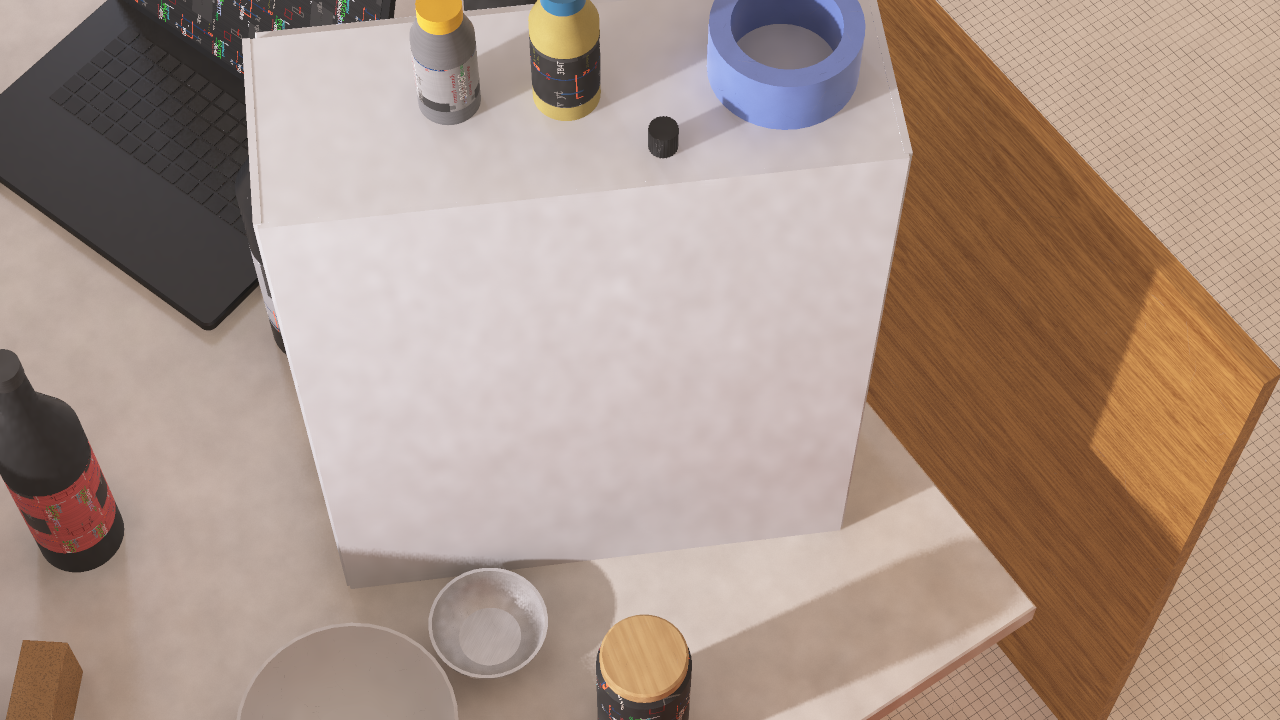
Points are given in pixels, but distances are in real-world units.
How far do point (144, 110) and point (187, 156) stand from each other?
73 mm

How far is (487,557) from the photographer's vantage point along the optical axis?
197.9 centimetres

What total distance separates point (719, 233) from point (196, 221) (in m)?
0.77

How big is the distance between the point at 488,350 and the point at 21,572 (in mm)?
579

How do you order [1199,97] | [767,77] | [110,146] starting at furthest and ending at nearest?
[1199,97] > [110,146] > [767,77]

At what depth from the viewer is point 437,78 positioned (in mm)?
1493

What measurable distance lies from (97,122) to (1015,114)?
2.940 feet

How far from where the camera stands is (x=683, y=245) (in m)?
1.58

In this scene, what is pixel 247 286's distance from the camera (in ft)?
7.01

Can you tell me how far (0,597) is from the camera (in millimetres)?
1992

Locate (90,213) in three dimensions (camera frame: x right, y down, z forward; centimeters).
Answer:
(-52.6, -14.0, 217.8)

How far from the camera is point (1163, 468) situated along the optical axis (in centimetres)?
205.8

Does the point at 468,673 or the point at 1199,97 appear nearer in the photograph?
the point at 468,673

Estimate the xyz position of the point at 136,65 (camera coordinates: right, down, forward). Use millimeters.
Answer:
(-501, -293, 2265)

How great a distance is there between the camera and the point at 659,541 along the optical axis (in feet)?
6.55

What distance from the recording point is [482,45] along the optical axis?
1.57m

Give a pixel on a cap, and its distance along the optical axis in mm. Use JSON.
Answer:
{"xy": [663, 137], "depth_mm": 1510}

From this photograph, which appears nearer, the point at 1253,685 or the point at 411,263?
the point at 411,263
